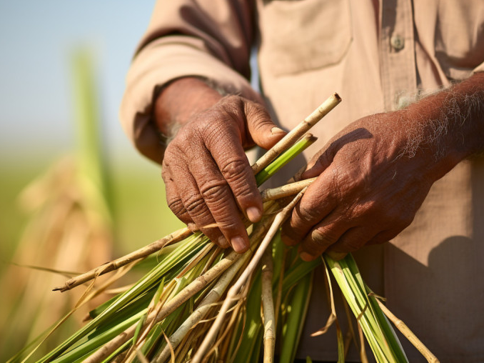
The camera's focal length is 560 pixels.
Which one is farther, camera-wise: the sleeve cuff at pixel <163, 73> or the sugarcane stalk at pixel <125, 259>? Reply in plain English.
The sleeve cuff is deeper.
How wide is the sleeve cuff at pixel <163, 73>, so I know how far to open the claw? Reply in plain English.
My estimate is 12.7cm.
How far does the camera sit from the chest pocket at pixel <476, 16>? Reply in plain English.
58.2cm.
